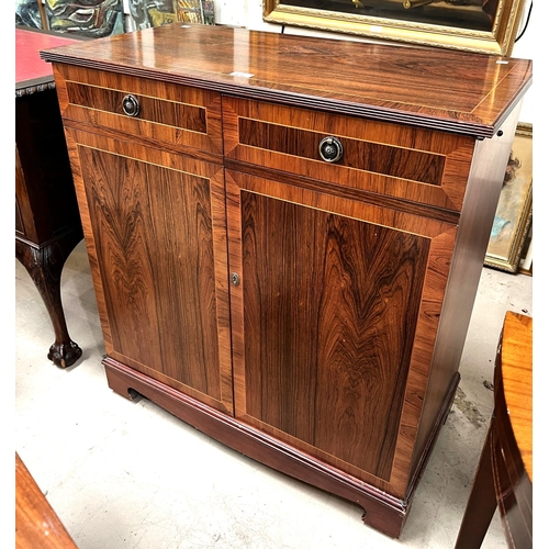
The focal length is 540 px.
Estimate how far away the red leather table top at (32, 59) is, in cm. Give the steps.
Edges: (15, 41), (76, 41)
Actual span ≈ 19.0 cm
Span in the image = 76 − 15 = 61 px
Depth = focal length × actual span ÷ span in the image = 540 × 19.0 ÷ 61 = 168.2 cm
